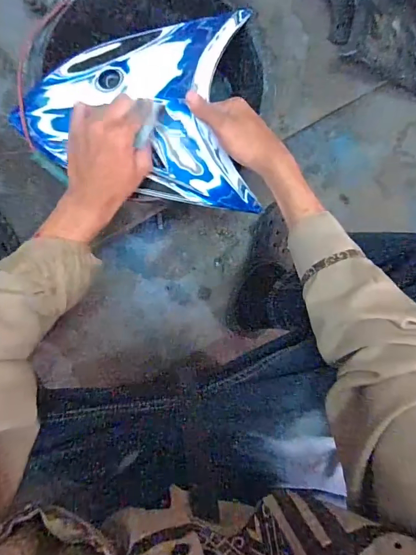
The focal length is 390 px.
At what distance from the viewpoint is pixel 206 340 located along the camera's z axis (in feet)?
2.625

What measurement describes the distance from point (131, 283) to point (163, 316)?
0.093 m

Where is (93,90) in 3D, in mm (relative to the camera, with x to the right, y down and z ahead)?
(-143, -236, 484)

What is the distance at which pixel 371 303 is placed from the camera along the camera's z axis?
0.369 meters

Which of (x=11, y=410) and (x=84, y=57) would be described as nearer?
(x=11, y=410)

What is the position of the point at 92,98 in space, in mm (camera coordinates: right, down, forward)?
(-143, -224, 480)

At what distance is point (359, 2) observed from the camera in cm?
72.0

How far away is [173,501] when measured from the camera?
1.187 ft

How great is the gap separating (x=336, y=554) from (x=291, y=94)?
0.789 m

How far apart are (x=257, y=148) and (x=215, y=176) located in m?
0.078

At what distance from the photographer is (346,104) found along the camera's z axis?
79.1 cm

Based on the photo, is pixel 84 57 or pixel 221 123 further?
pixel 84 57

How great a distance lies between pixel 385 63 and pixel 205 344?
2.210ft

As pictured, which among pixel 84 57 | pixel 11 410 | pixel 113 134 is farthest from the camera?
pixel 84 57

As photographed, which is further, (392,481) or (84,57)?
(84,57)

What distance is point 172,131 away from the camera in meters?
0.477

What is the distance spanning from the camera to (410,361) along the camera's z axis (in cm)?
34.3

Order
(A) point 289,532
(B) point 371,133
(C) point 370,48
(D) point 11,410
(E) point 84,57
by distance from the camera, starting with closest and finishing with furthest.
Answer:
(A) point 289,532 < (D) point 11,410 < (E) point 84,57 < (C) point 370,48 < (B) point 371,133

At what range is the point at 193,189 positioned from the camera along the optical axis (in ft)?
1.669

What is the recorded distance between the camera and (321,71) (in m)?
0.784

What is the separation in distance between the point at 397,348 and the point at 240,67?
0.511 m

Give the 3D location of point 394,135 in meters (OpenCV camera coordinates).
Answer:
(0.407, -0.311, 0.826)

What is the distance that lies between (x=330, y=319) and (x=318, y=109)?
58.1 cm
